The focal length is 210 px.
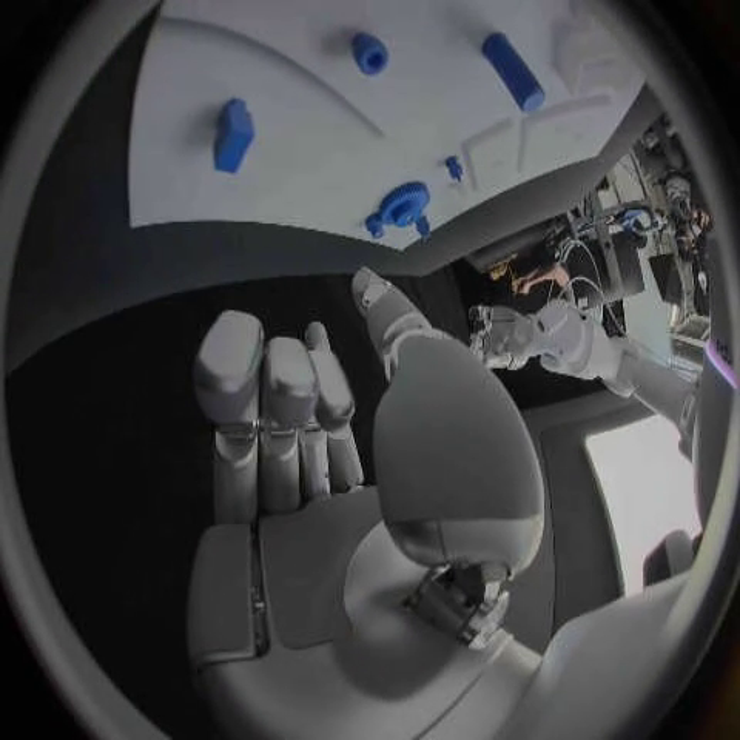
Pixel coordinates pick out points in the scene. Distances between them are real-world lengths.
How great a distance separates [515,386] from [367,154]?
3.021 metres

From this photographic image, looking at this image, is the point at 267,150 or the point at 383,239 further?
the point at 383,239

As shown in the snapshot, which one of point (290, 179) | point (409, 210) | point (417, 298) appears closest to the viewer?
point (290, 179)

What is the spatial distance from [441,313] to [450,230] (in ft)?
4.570

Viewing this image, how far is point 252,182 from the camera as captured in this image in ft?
0.361

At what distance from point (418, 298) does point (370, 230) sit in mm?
1247

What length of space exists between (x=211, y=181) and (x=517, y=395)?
3.176 metres

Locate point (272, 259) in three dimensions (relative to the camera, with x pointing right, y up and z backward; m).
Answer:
(-0.116, 0.110, -0.233)

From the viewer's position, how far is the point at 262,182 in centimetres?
11.5

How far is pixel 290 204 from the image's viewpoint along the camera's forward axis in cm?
15.0

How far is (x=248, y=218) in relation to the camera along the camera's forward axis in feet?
0.462

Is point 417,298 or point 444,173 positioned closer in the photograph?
point 444,173

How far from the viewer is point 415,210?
8.05 inches

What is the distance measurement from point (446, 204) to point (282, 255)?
232 millimetres

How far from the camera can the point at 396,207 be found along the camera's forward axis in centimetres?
20.1

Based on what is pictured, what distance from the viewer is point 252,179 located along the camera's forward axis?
10.7 cm

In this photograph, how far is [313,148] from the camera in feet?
0.353

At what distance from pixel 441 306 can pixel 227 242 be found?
1784 millimetres

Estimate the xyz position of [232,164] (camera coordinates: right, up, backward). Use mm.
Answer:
(-63, 78, -68)

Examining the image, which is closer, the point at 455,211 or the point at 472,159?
the point at 472,159

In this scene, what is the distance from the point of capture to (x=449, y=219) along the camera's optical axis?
1.006 ft

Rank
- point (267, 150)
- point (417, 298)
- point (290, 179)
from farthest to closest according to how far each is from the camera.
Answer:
point (417, 298) → point (290, 179) → point (267, 150)

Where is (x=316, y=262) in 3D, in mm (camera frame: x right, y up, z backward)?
(-74, 133, -303)
